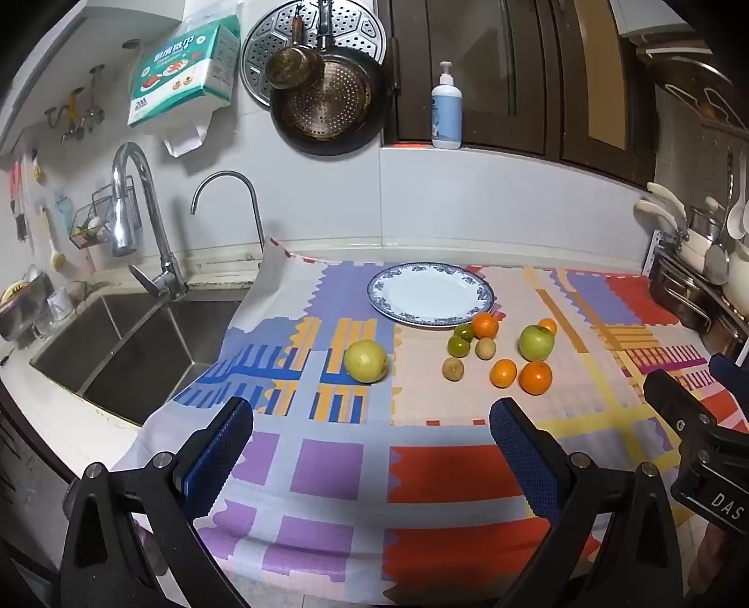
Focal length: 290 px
Which one's further back, the yellow-green fruit near (365, 359) or the bottle?
the bottle
Quick check: width of the yellow-green fruit near (365, 359)?
roughly 0.051 m
camera to the blue-rimmed white plate distance pls
roughly 0.494 m
